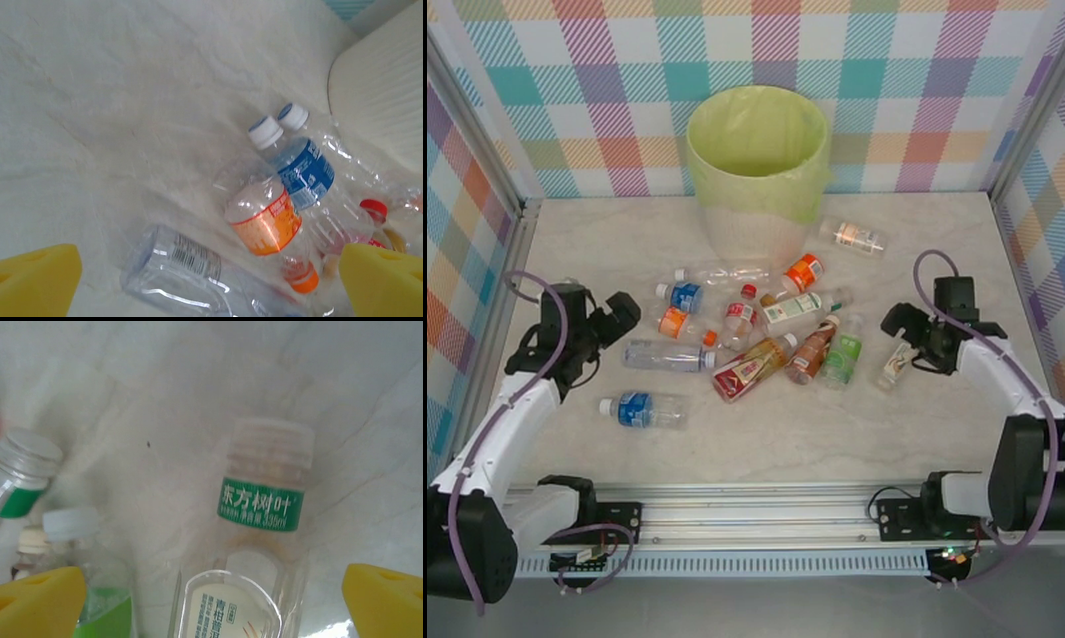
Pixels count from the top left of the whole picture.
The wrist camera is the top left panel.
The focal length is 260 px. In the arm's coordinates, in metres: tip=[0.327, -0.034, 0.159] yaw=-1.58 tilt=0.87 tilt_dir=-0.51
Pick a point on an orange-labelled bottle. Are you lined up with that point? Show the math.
Orange-labelled bottle: at (264, 221)
Going straight down, the gripper lands at: (124, 246)
Gap right in the image ≈ 0.100 m
Gap up in the image ≈ 0.018 m
Image right, in the arm's axes = (cos(yaw), sin(yaw)) = (cos(-1.58), sin(-1.58)) = (-0.009, -1.000)
Image up, in the arm's axes = (-sin(yaw), cos(yaw)) = (1.000, -0.009)
Move = gap right · image right + gap up · image up = 0.100 · (-0.009, -1.000) + 0.018 · (1.000, -0.009) = (0.017, -0.100) m
Target = tip + move = (0.327, -0.034) + (0.017, -0.100) = (0.344, -0.134) m
Length of the move = √(0.017² + (-0.100)²) = 0.101 m
Lined up (within 0.02 m)? 0.101 ≥ 0.02, so no
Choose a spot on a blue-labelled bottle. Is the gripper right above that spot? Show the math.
Blue-labelled bottle: at (304, 173)
Going straight down, the gripper lands at: (124, 246)
Gap right in the image ≈ 0.140 m
Gap up in the image ≈ 0.061 m
Image right, in the arm's axes = (cos(yaw), sin(yaw)) = (cos(-1.58), sin(-1.58)) = (-0.009, -1.000)
Image up, in the arm's axes = (-sin(yaw), cos(yaw)) = (1.000, -0.009)
Move = gap right · image right + gap up · image up = 0.140 · (-0.009, -1.000) + 0.061 · (1.000, -0.009) = (0.060, -0.141) m
Target = tip + move = (0.327, -0.034) + (0.060, -0.141) = (0.387, -0.175) m
Length of the move = √(0.060² + (-0.141)²) = 0.153 m
Lined up (within 0.02 m)? 0.153 ≥ 0.02, so no
